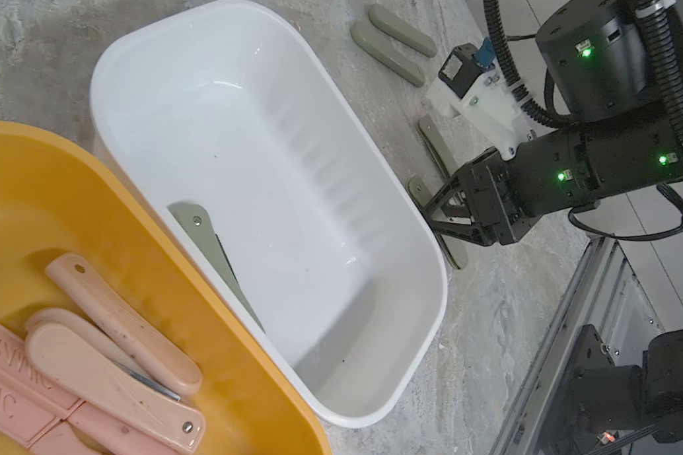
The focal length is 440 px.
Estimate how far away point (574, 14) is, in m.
0.249
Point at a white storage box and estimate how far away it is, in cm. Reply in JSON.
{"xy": [229, 127], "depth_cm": 31.8}
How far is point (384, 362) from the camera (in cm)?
31.0
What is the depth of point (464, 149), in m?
0.498
